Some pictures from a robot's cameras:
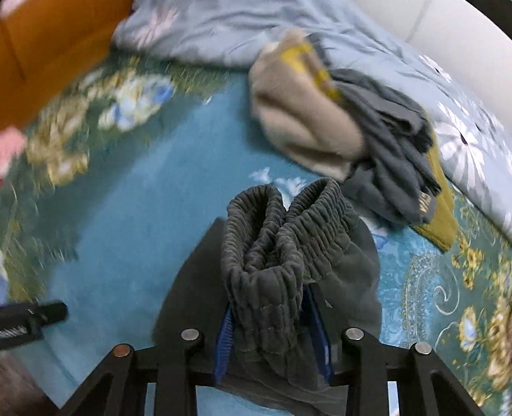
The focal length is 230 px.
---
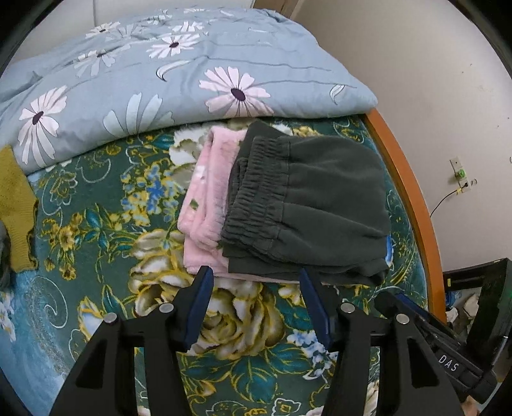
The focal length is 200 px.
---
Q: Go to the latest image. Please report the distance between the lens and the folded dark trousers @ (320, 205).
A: 0.190 m
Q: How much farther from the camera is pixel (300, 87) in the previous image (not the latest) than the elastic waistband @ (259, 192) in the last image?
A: 0.144 m
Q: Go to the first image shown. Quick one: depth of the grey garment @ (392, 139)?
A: 0.296 m
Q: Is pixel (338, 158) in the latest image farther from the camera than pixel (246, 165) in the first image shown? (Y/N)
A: N
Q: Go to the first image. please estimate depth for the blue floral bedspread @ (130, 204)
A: 0.327 m
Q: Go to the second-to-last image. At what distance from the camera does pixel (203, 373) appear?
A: 0.060 m
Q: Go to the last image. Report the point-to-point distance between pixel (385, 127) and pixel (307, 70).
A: 0.317 m
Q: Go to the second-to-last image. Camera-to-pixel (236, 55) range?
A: 0.497 m
